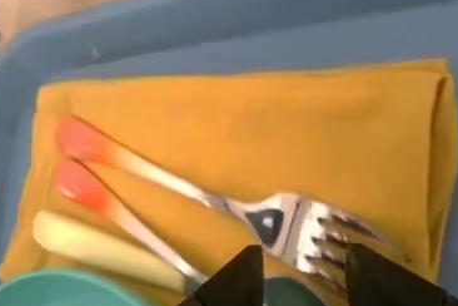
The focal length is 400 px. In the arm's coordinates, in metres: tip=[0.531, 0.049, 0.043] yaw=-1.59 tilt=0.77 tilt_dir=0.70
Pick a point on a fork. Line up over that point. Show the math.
Fork: at (299, 226)
Where the gripper would land: (337, 260)
Gap right in the picture ≈ -0.013 m
Gap up in the picture ≈ 0.012 m
Picture right, in the arm's axes = (cos(yaw), sin(yaw)) = (cos(-1.59), sin(-1.59)) = (-0.019, -1.000)
Picture up, in the arm's axes = (-sin(yaw), cos(yaw)) = (1.000, -0.019)
Move = gap right * picture right + gap up * picture up = -0.013 * (-0.019, -1.000) + 0.012 * (1.000, -0.019) = (0.012, 0.013) m
Target = tip + move = (0.531, 0.049) + (0.012, 0.013) = (0.543, 0.062) m
Length of the move = sqrt(0.012^2 + 0.013^2) = 0.018 m
Already lined up (within 0.02 m)? 0.018 < 0.02, so yes
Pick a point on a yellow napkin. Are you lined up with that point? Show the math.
Yellow napkin: at (338, 136)
Where the gripper would land: (337, 260)
Gap right in the picture ≈ 0.002 m
Gap up in the picture ≈ 0.041 m
Picture right, in the arm's axes = (cos(yaw), sin(yaw)) = (cos(-1.59), sin(-1.59)) = (-0.019, -1.000)
Picture up, in the arm's axes = (-sin(yaw), cos(yaw)) = (1.000, -0.019)
Move = gap right * picture right + gap up * picture up = 0.002 * (-0.019, -1.000) + 0.041 * (1.000, -0.019) = (0.041, -0.003) m
Target = tip + move = (0.531, 0.049) + (0.041, -0.003) = (0.572, 0.046) m
Length of the move = sqrt(0.041^2 + (-0.003)^2) = 0.041 m
Lined up (within 0.02 m)? 0.041 >= 0.02, so no
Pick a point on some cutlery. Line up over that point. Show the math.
Cutlery: at (74, 240)
Where the gripper would land: (337, 260)
Gap right in the picture ≈ -0.132 m
Gap up in the picture ≈ 0.010 m
Picture right, in the arm's axes = (cos(yaw), sin(yaw)) = (cos(-1.59), sin(-1.59)) = (-0.019, -1.000)
Picture up, in the arm's axes = (-sin(yaw), cos(yaw)) = (1.000, -0.019)
Move = gap right * picture right + gap up * picture up = -0.132 * (-0.019, -1.000) + 0.010 * (1.000, -0.019) = (0.013, 0.132) m
Target = tip + move = (0.531, 0.049) + (0.013, 0.132) = (0.544, 0.181) m
Length of the move = sqrt(0.013^2 + 0.132^2) = 0.133 m
Already lined up (within 0.02 m)? 0.133 >= 0.02, so no
